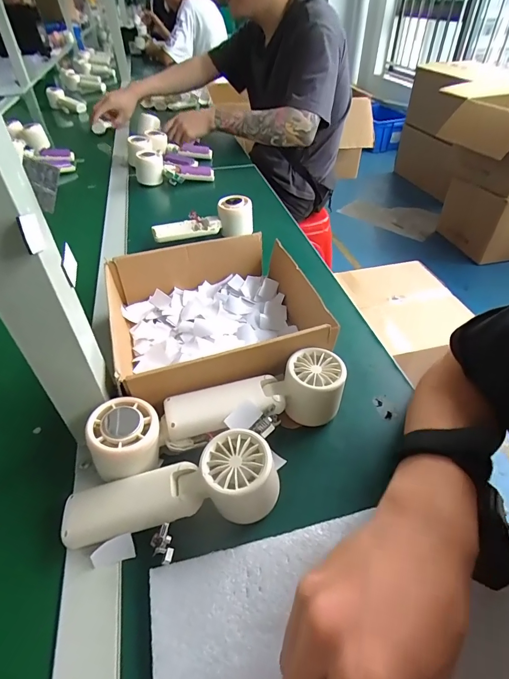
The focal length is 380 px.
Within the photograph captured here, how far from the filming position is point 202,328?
0.425 metres

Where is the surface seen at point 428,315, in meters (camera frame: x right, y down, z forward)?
(0.536, -0.074, 1.162)

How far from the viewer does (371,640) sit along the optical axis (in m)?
0.157

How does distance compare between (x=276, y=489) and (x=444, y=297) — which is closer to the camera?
(x=276, y=489)

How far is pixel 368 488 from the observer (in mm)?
317

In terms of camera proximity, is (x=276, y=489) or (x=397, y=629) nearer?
(x=397, y=629)

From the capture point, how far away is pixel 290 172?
1187 millimetres

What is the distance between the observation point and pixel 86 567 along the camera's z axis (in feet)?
0.912

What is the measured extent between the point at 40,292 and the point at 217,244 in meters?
0.274

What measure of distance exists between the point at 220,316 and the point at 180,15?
2.404 m

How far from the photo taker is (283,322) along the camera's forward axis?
1.518ft

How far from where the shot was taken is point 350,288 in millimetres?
1208

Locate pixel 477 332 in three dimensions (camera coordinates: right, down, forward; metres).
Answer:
(0.181, -0.006, 0.306)

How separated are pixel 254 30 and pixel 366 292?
2.827 ft

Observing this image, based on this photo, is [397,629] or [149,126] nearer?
[397,629]

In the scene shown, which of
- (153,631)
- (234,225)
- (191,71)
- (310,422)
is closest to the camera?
(153,631)

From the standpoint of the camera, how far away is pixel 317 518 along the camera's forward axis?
296mm

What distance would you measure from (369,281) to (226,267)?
0.826 meters

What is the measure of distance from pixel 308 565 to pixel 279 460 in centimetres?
9.1

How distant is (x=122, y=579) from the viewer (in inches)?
10.76

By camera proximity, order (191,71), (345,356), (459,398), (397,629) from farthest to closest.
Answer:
1. (191,71)
2. (345,356)
3. (459,398)
4. (397,629)

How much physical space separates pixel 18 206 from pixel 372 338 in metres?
0.373

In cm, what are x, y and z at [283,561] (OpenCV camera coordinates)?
(2.1, 16.0, 27.1)
